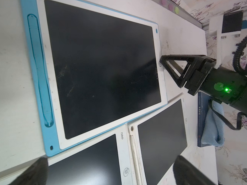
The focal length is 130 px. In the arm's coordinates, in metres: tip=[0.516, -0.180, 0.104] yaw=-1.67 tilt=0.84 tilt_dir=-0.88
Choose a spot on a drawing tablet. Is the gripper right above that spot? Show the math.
Drawing tablet: pixel (101, 66)
Going straight down, the gripper lands at: (67, 136)
Offset right in the picture ≈ 0.052 m
Offset up in the picture ≈ 0.096 m
Picture right, in the arm's axes = (cos(yaw), sin(yaw)) = (cos(-1.67), sin(-1.67)) = (-0.099, -0.995)
Picture up, in the arm's axes = (-sin(yaw), cos(yaw)) = (0.995, -0.099)
Move = offset right × picture right + offset up × picture up = 0.052 × (-0.099, -0.995) + 0.096 × (0.995, -0.099) = (0.090, -0.061) m
Goal = tip + move = (0.516, -0.180) + (0.090, -0.061) = (0.606, -0.241) m
Distance to move = √(0.090² + (-0.061)²) = 0.109 m
Lined up (within 0.02 m)? 0.109 ≥ 0.02, so no
